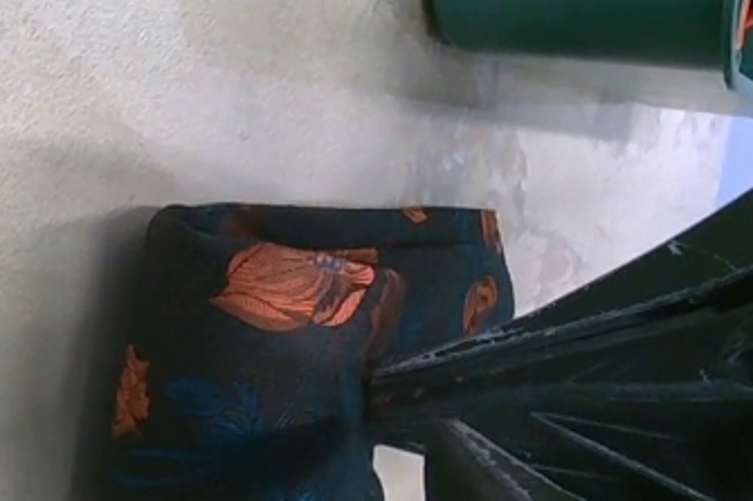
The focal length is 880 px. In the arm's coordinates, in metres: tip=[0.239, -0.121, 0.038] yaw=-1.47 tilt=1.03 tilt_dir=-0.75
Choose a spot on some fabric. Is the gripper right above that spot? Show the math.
Fabric: pixel (241, 495)
Where the gripper would land: (145, 414)
Gap right in the picture ≈ 0.009 m
Gap up in the picture ≈ -0.015 m
Picture right, in the arm's axes = (cos(yaw), sin(yaw)) = (cos(-1.47), sin(-1.47)) = (0.101, -0.995)
Picture up, in the arm's axes = (-sin(yaw), cos(yaw)) = (0.995, 0.101)
Move = gap right × picture right + gap up × picture up = 0.009 × (0.101, -0.995) + (-0.015) × (0.995, 0.101) = (-0.014, -0.010) m
New position = tip + move = (0.239, -0.121) + (-0.014, -0.010) = (0.225, -0.131) m
Length of the move = √((-0.014)² + (-0.010)²) = 0.017 m
Lined up (within 0.02 m)? 0.017 < 0.02, so yes
